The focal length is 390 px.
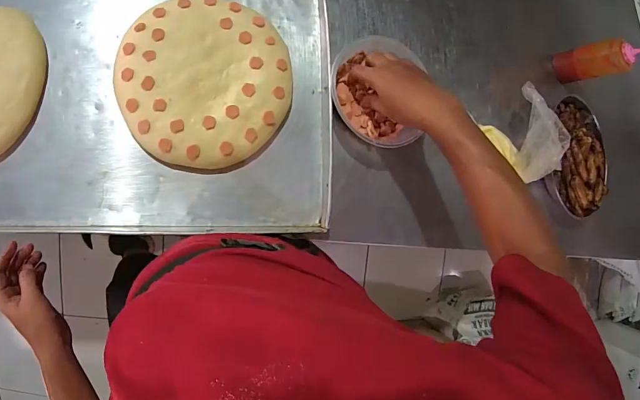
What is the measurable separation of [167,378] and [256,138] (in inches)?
13.22

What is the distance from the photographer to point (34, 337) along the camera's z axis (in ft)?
1.097

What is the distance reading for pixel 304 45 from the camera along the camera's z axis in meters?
0.552

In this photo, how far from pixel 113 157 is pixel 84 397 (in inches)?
12.72

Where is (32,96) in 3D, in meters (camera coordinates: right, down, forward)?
(-0.379, -0.153, 0.404)

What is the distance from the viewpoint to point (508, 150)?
650 millimetres

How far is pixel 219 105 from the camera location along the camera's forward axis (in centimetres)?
47.7

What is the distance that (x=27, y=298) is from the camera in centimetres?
34.2

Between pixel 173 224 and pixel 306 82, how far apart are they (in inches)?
11.06

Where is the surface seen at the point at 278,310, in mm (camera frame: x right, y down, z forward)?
(-29, 80, 272)

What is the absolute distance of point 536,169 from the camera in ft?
2.004

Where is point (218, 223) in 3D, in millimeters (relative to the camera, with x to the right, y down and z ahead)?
(-138, 31, 516)

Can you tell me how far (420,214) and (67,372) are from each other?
558mm

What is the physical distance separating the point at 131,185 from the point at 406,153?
414 mm

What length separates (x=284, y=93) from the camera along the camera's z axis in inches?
20.09

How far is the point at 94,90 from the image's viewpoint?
1.491 feet

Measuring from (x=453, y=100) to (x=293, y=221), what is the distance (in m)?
0.276

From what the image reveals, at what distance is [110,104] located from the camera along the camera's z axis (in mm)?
467
